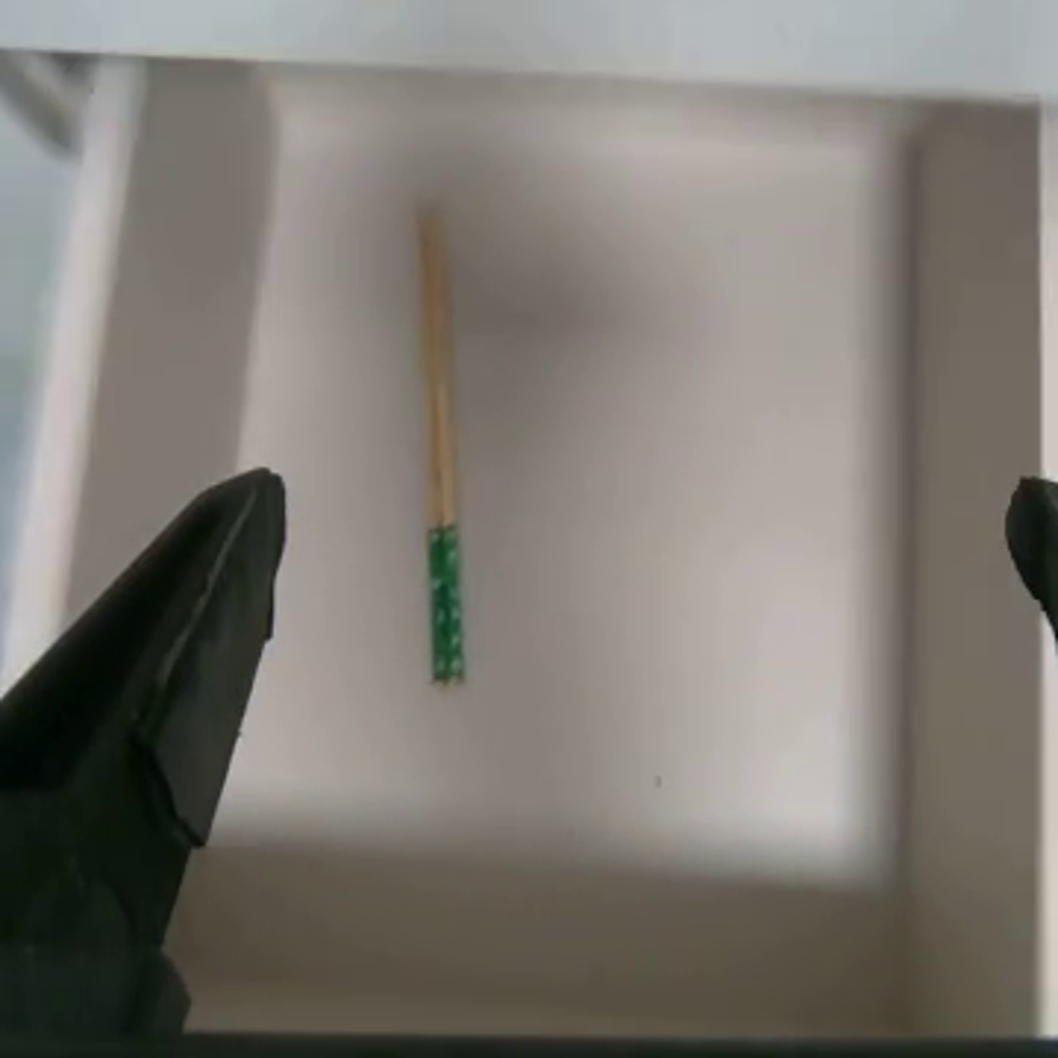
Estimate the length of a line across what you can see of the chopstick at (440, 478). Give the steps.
Real size ≈ 22.1 cm
Endpoints: (431, 212), (448, 682)
Size in pixels = √((448 - 431)² + (682 - 212)²) = 470 px
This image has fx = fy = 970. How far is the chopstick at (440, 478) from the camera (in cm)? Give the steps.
Distance = focal length · real size / size in pixels = 970 · 22.1 / 470 = 45.6 cm
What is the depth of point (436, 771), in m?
0.446
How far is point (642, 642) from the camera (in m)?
0.449
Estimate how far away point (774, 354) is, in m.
0.450
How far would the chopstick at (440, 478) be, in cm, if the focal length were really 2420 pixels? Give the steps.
Distance = focal length · real size / size in pixels = 2420 · 22.1 / 470 = 113.8 cm
